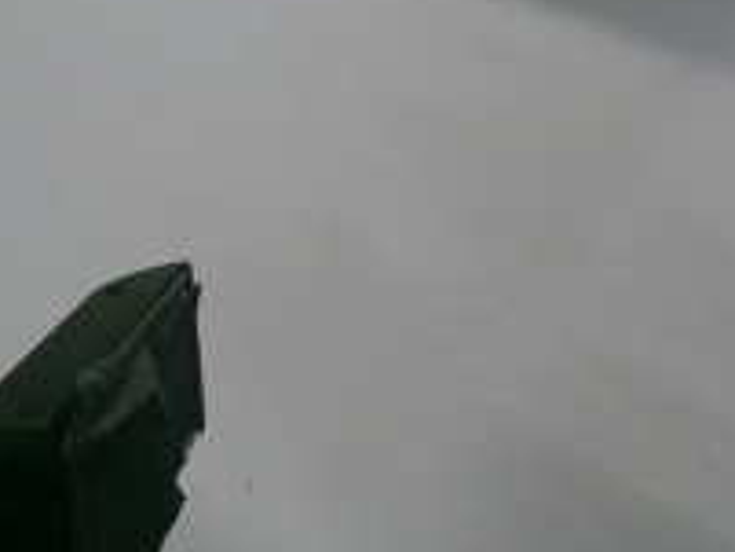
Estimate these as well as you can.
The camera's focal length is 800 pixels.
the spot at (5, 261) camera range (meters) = 0.20
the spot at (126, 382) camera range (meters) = 0.08
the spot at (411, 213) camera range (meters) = 0.19
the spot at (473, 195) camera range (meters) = 0.19
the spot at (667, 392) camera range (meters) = 0.16
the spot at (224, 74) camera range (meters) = 0.22
